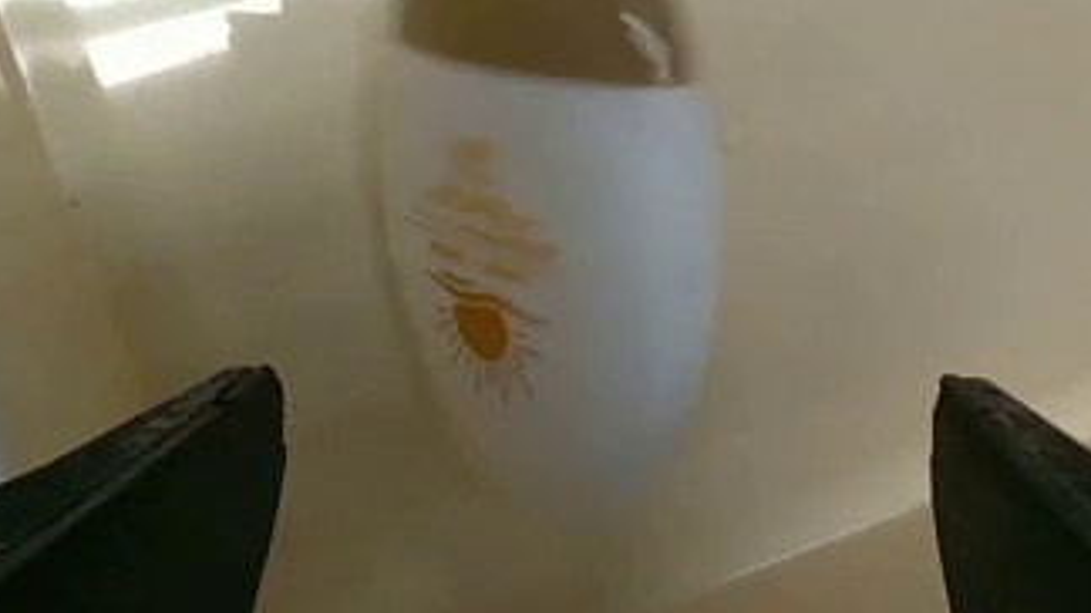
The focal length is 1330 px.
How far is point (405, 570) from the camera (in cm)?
23.3
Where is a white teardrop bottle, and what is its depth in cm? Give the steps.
Pixel: (550, 156)
Edges: (378, 193), (718, 193)
Apparent size = 718 - 378 = 340 px
Actual size ≈ 5.4 cm
Depth = focal length · actual size / apparent size = 1330 · 5.4 / 340 = 21.1 cm
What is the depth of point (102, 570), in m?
0.10
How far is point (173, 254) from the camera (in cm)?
21.4
